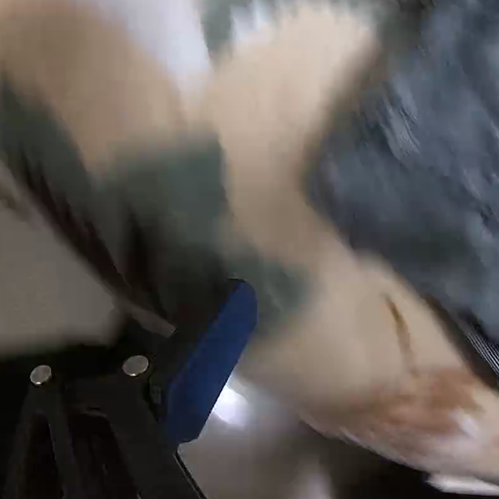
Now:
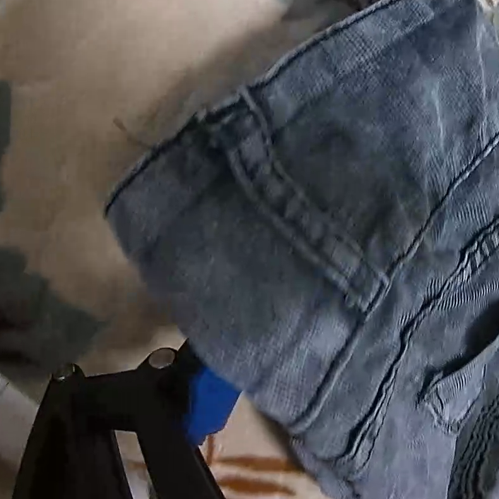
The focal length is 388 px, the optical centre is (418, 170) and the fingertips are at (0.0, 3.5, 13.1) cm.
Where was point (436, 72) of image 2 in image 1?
[494, 40]
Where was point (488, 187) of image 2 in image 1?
out of view
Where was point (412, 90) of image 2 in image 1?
[483, 57]
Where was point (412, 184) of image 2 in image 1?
out of view
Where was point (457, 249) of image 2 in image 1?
out of view
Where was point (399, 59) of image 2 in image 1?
[468, 41]
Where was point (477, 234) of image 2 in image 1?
out of view
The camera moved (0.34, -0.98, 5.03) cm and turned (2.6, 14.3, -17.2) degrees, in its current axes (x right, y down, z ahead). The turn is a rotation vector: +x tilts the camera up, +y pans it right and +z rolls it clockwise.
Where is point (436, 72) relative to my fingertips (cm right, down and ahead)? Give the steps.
Match in image 1: (494, 40)
Lens distortion: small
Corrected for the turn = (494, 40) rotated by (-2.6, -14.3, 17.2) degrees = (428, 75)
Parallax in x = 428 − 436 = -8 px, too small to triangulate
Depth by eye ≈ 12.8 cm
Right of the camera = (x − centre x) × depth / focal length = (436 − 418) × 12.8 / 388 = 0.6 cm
Down from the camera = (y − centre y) × depth / focal length = (72 − 170) × 12.8 / 388 = -3.2 cm
Offset = (right, down, depth) − fingertips = (0.6, -3.2, 12.8) − (0.0, 3.5, 13.1) = (0.6, -6.7, -0.3) cm
Would closing now pinch that exact spot? no
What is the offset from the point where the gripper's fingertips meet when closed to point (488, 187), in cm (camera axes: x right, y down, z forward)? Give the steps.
Match in image 1: out of view, so can't triangulate
Depth by eye ≈ 15.1 cm
Right of the camera = (x − centre x) × depth / focal length = (488 − 418) × 15.1 / 388 = 2.7 cm
Down from the camera = (y − centre y) × depth / focal length = (187 − 170) × 15.1 / 388 = 0.7 cm
Offset = (right, down, depth) − fingertips = (2.7, 0.7, 15.1) − (0.0, 3.5, 13.1) = (2.7, -2.8, 2.0) cm
Would closing now pinch that exact spot? no
